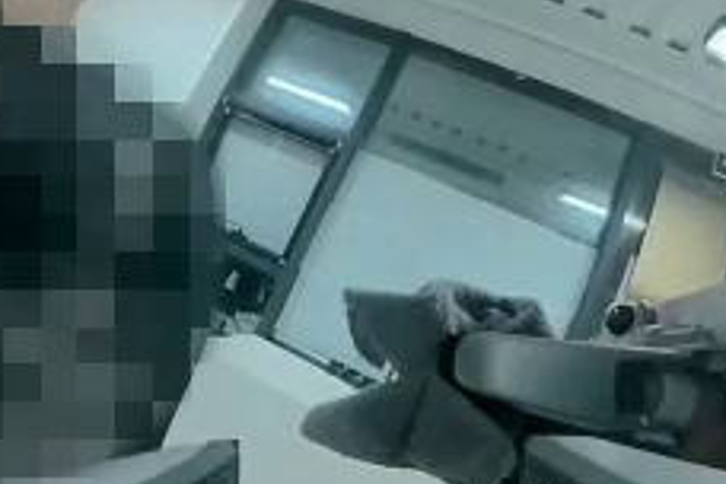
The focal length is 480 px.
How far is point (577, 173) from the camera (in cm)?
288.4
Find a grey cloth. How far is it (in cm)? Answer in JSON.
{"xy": [418, 425], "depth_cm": 16.6}
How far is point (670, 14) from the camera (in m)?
2.272
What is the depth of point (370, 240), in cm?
291.6
